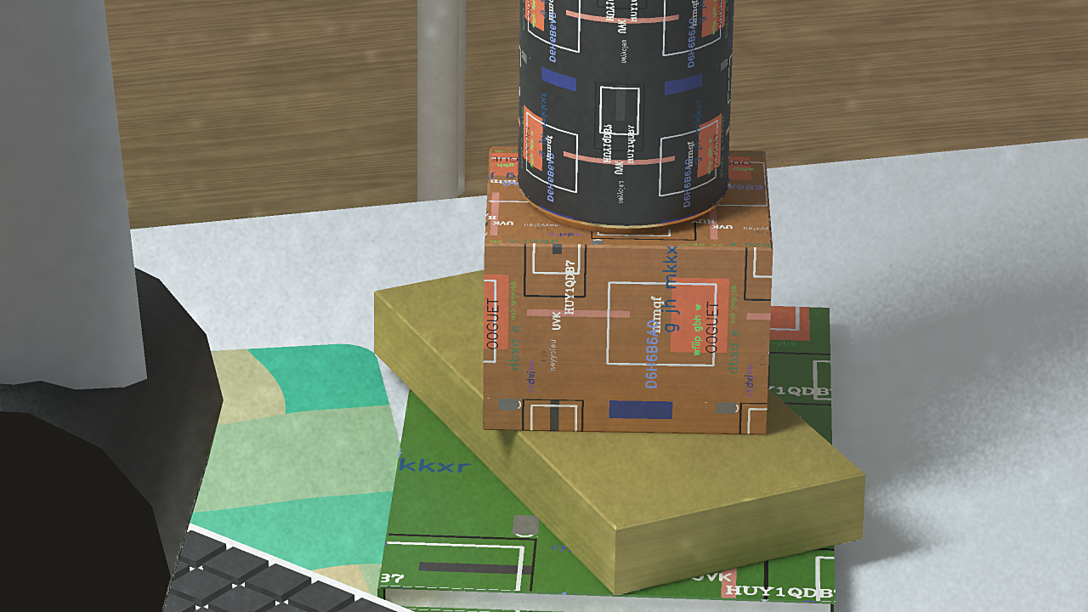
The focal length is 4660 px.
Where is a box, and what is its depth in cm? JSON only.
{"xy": [627, 315], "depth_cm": 162.0}
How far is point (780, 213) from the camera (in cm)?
189.5
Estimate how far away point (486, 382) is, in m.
1.632
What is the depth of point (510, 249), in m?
1.609
